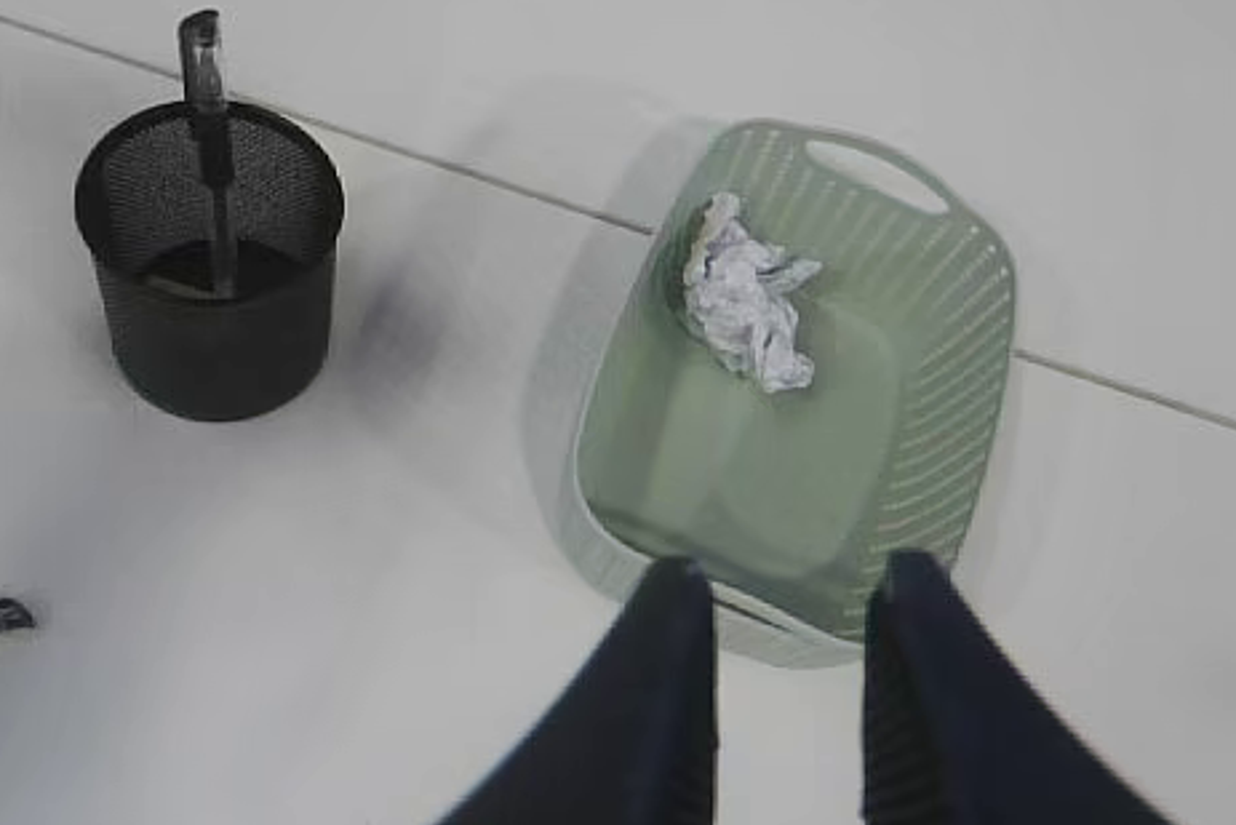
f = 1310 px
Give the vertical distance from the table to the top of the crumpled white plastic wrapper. roughly 2.2 in
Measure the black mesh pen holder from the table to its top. roughly 3.9 in
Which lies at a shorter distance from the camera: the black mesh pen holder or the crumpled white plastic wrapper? the black mesh pen holder
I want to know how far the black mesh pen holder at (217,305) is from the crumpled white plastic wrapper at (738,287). roughly 8.1 in
